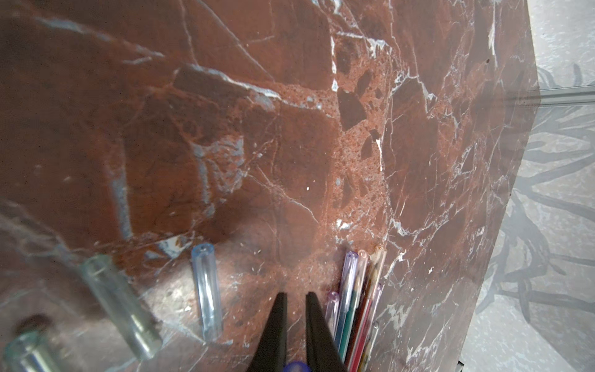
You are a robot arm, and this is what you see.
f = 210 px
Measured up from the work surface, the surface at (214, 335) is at 0 centimetres.
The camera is 10 centimetres above the work surface.
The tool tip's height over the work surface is 4 centimetres.
